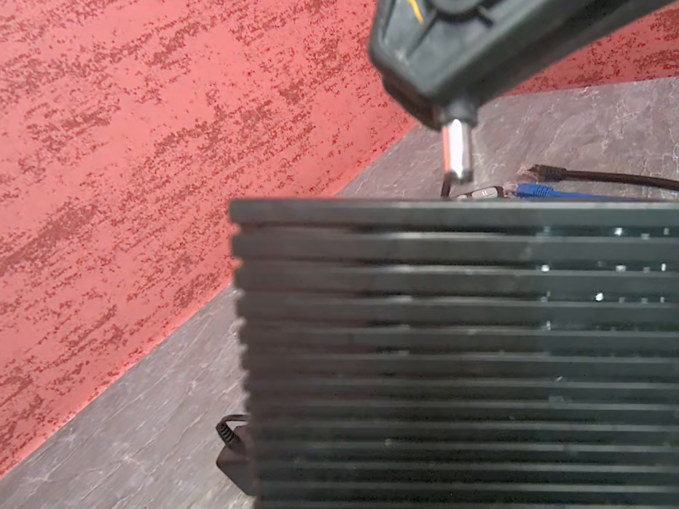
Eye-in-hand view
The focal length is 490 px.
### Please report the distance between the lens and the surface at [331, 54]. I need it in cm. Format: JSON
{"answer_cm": 66.2}

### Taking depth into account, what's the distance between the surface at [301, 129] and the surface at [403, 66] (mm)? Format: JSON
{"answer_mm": 574}

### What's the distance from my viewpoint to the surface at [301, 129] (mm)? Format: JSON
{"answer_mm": 646}

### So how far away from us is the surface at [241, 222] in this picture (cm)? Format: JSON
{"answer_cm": 7.0}

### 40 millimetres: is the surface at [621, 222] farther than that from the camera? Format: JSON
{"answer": true}

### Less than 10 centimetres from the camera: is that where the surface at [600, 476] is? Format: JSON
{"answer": true}

